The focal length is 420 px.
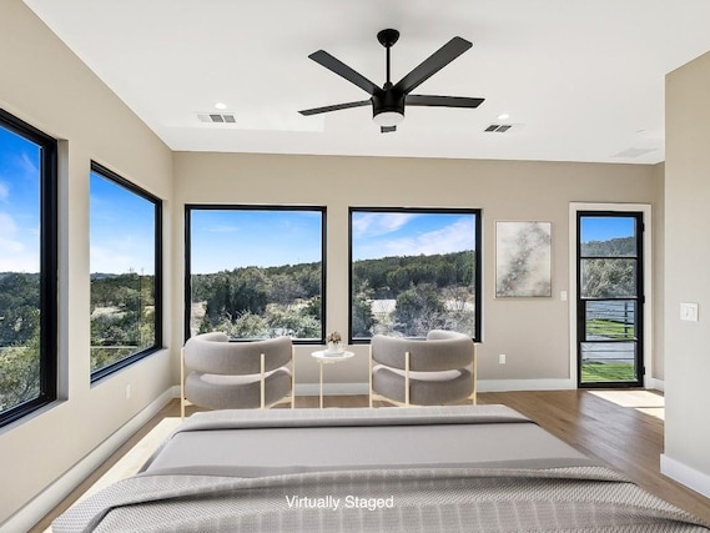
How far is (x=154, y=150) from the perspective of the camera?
3851 millimetres

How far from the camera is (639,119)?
3.66 metres

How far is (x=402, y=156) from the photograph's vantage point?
184 inches

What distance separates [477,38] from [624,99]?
1582 millimetres

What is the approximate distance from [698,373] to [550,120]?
7.22ft

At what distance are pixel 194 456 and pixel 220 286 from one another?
3.19 metres

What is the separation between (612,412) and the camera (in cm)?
415

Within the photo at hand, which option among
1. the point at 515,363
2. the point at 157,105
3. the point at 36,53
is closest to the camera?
the point at 36,53

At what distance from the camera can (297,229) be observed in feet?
15.4

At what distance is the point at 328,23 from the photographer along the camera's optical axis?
88.0 inches

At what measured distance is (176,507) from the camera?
1.19m

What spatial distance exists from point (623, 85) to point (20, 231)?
12.8 ft

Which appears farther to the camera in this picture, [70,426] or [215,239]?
[215,239]

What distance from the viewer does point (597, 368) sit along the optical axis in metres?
5.03

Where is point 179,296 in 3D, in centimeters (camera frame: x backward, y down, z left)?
(-443, 32, 188)

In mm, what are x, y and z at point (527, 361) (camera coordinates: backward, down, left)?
(-4891, 1079, -1952)

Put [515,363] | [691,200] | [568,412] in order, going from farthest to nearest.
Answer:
[515,363] → [568,412] → [691,200]

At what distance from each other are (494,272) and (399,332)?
1.27 m

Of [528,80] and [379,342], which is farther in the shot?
[379,342]

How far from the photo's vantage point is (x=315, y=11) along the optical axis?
214 centimetres

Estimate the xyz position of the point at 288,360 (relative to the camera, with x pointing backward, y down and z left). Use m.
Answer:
(-3.42, 0.76, 0.54)

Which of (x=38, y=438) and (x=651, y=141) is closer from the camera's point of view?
(x=38, y=438)

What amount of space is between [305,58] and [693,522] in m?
2.74
